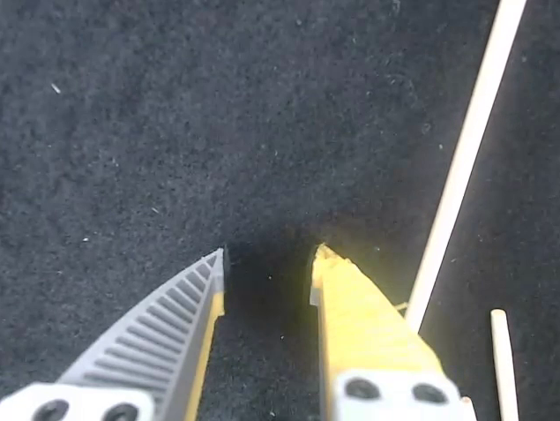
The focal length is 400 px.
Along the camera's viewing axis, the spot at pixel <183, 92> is 11.2 centimeters out.
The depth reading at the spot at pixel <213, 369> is 13.9 centimeters.
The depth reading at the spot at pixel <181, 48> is 10.8 centimeters.
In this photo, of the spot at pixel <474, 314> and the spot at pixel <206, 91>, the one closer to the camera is the spot at pixel <206, 91>.
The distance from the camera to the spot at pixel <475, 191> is 12.6 centimeters.
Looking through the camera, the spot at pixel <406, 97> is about 11.6 centimeters away.
